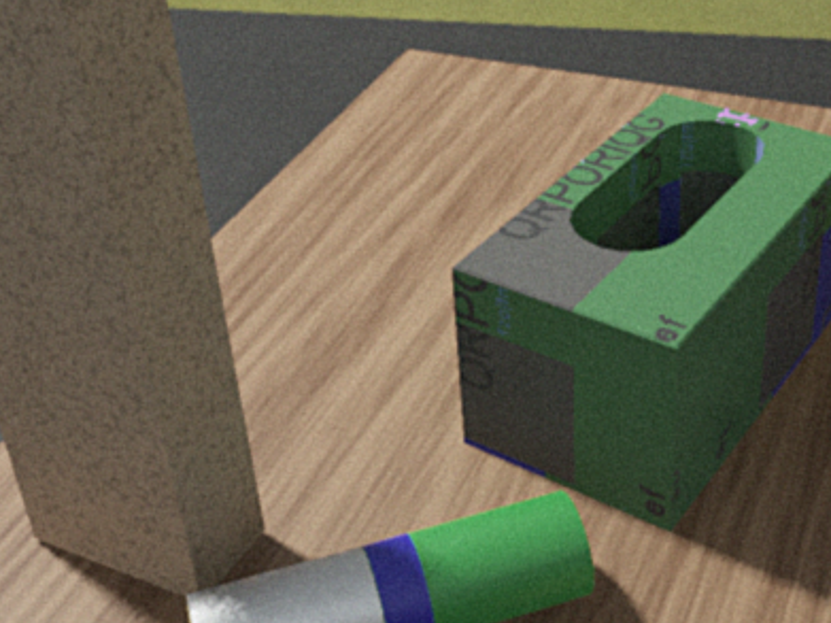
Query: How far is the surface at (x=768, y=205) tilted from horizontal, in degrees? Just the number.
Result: 0
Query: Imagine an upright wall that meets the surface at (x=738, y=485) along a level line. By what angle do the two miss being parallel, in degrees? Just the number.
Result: 90
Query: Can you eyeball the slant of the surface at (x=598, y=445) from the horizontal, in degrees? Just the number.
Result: 90
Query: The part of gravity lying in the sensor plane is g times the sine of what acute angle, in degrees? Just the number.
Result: 54
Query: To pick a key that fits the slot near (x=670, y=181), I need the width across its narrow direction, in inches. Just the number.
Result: 0.9
